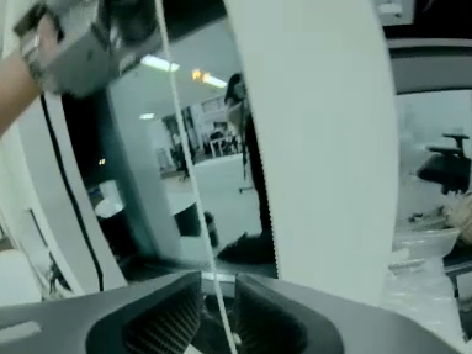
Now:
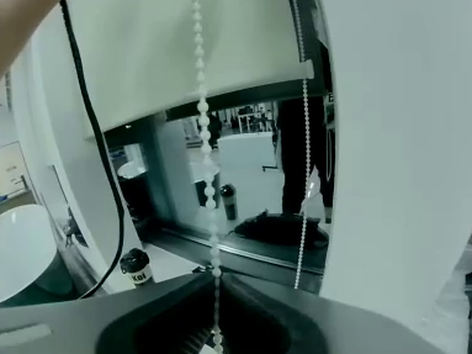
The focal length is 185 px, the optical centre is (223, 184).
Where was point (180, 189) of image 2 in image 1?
[159, 221]
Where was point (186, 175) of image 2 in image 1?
[164, 207]
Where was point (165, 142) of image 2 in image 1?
[140, 175]
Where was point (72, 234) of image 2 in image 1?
[55, 280]
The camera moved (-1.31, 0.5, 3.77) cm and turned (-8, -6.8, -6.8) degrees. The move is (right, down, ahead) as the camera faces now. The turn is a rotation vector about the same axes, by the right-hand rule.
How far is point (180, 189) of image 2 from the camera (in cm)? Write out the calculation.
In image 1: (159, 221)
Lens distortion: small
Corrected for the turn = (159, 221) rotated by (8, 6.8, 6.8) degrees = (181, 188)
Parallax in x = 181 - 180 = 1 px, too small to triangulate
Depth by eye: about 97.7 cm
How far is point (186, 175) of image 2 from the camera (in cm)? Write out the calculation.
In image 1: (164, 207)
Lens distortion: small
Corrected for the turn = (164, 207) rotated by (8, 6.8, 6.8) degrees = (187, 175)
Parallax in x = 187 - 186 = 1 px, too small to triangulate
Depth by eye: about 100.6 cm
